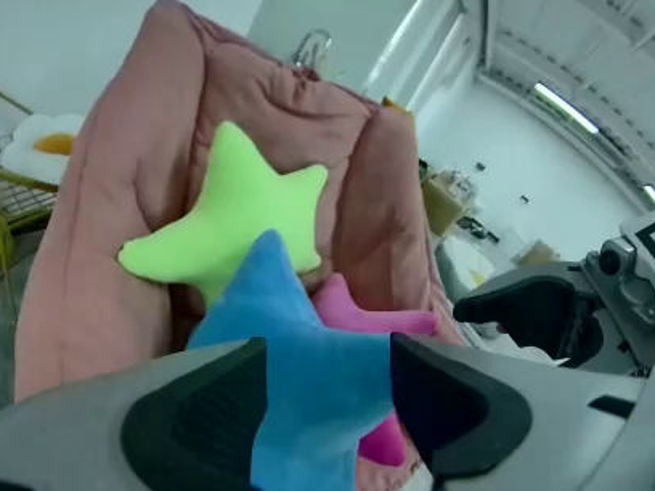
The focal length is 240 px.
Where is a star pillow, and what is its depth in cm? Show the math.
Pixel: (246, 199)
Edge pixels: (202, 293), (266, 161)
Size in the image = √((266 − 202)² + (293 − 161)²) = 147 px
Physical size ≈ 21.2 cm
Distance = focal length × physical size / size in the image = 240 × 21.2 / 147 = 34.6 cm
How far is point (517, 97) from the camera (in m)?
3.430
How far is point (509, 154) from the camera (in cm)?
387.5
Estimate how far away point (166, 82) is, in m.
0.287
